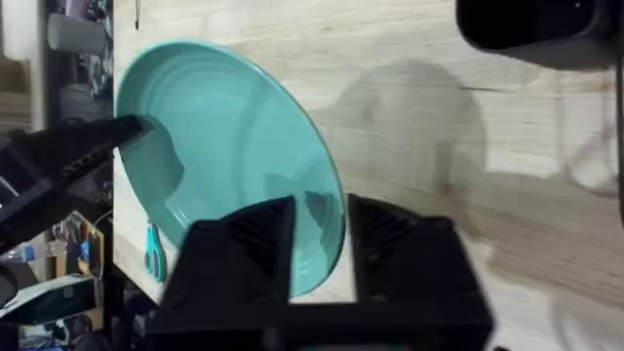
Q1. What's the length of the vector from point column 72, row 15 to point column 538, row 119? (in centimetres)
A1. 201.6

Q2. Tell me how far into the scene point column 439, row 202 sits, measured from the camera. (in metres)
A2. 0.310

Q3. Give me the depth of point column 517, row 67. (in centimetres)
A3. 26.3

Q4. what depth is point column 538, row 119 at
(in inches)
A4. 10.1

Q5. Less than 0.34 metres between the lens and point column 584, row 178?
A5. Yes.

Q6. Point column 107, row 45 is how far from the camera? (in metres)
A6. 1.673

